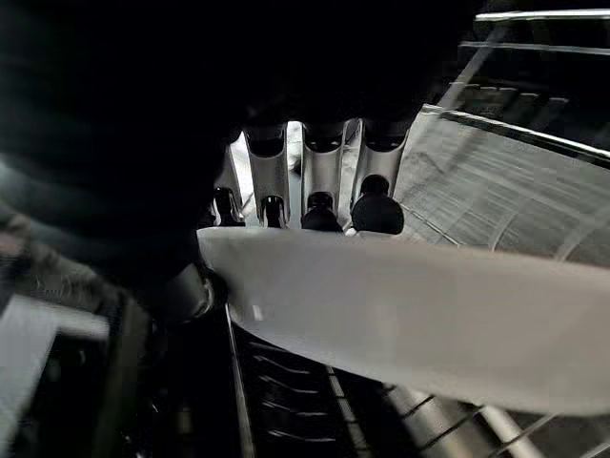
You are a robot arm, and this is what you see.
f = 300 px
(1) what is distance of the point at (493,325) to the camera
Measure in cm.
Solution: Depth: 6.8 centimetres.
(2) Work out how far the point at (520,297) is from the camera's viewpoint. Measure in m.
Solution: The camera is 0.063 metres from the point at (520,297).
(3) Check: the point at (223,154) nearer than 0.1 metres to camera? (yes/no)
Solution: Yes
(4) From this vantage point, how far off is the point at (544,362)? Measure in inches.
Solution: The camera is 2.7 inches from the point at (544,362).
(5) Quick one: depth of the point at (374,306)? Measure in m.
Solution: Around 0.079 metres.
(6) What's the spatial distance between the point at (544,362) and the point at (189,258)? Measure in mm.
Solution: roughly 90 millimetres
